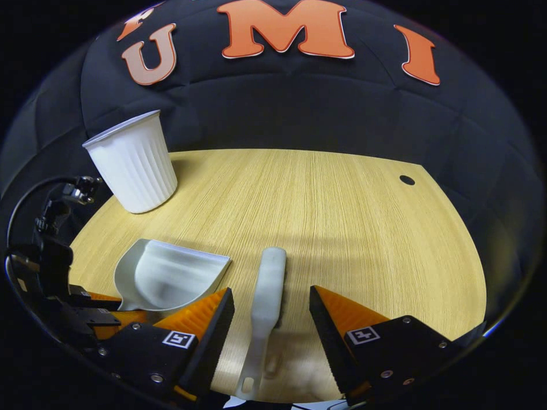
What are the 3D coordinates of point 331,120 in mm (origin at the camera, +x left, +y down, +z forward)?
(-168, -276, 465)

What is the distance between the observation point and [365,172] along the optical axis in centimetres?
45.7

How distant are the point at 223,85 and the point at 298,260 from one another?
0.539m

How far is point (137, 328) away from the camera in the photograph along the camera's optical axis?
56 mm

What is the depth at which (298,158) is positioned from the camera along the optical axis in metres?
0.523

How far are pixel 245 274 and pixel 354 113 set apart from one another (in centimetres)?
52.5

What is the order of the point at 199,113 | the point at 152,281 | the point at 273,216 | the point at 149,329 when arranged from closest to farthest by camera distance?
the point at 149,329, the point at 152,281, the point at 273,216, the point at 199,113

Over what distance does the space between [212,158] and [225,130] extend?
113mm

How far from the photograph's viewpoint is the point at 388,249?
0.266 m

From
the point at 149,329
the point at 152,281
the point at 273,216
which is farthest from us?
the point at 273,216

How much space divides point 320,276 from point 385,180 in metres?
0.347

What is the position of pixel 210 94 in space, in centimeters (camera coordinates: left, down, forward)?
(18.4, -38.0, 44.0)

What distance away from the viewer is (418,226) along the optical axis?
0.296 meters

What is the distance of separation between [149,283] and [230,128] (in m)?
0.524

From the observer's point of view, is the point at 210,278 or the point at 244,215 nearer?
the point at 210,278

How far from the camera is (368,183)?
1.361 ft

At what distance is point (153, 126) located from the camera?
0.977 feet

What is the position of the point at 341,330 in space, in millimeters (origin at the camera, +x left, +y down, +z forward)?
(-38, 77, 75)

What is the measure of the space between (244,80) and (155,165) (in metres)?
0.353

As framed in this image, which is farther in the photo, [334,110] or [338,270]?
[334,110]

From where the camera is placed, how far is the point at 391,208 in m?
0.343

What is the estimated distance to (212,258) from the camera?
0.262 meters
